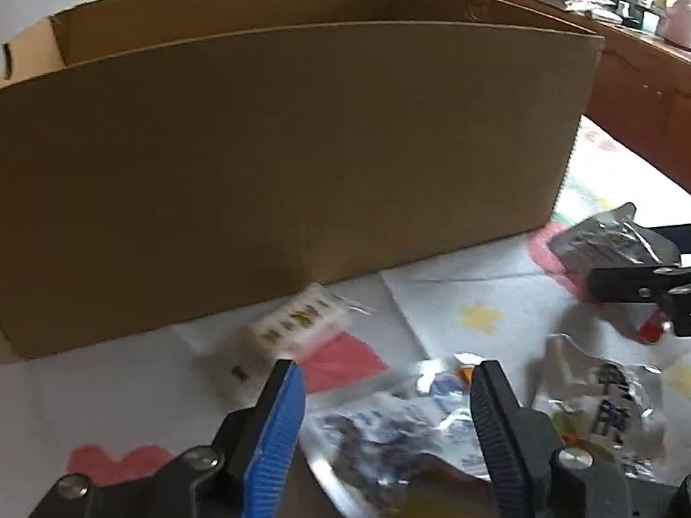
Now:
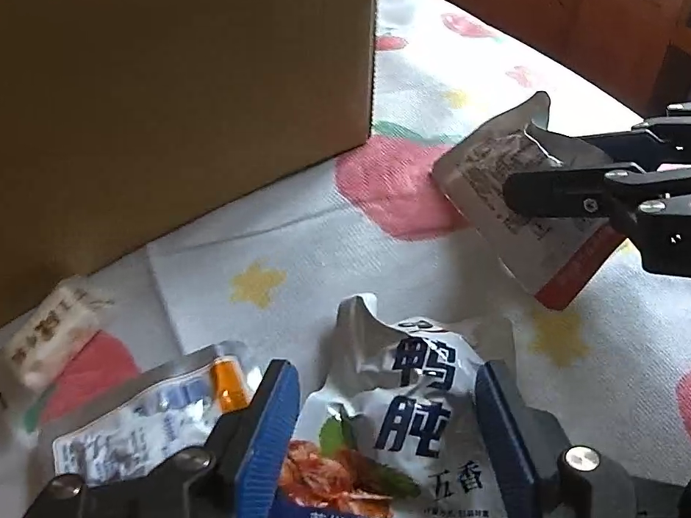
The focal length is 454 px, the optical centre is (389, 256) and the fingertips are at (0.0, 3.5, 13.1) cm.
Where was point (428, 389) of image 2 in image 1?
[621, 398]
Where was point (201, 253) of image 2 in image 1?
[431, 287]
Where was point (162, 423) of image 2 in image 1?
[433, 403]
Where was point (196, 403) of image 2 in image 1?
[454, 393]
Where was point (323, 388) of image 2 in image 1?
[537, 394]
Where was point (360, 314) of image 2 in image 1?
[566, 347]
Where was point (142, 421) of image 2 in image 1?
[407, 402]
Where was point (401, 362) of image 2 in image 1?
[602, 379]
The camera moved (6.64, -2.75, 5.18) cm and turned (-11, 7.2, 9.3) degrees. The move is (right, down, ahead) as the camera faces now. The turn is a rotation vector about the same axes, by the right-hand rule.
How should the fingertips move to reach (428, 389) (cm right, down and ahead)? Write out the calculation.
In image 1: (621, 398)
Lens distortion: too large to triangulate
Estimated depth: about 11.7 cm
Right of the camera: about 1.0 cm
Down from the camera: about 3.6 cm
Offset = (right, down, depth) - fingertips = (1.0, 3.6, 11.7) - (0.0, 3.5, 13.1) = (1.0, 0.1, -1.4) cm
Between the fingers? yes
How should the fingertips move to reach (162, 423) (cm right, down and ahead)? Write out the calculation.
In image 1: (433, 403)
Lens distortion: too large to triangulate
Estimated depth: about 11.2 cm
Right of the camera: about -6.5 cm
Down from the camera: about 4.8 cm
Offset = (right, down, depth) - fingertips = (-6.5, 4.8, 11.2) - (0.0, 3.5, 13.1) = (-6.5, 1.3, -1.9) cm
Between the fingers? no
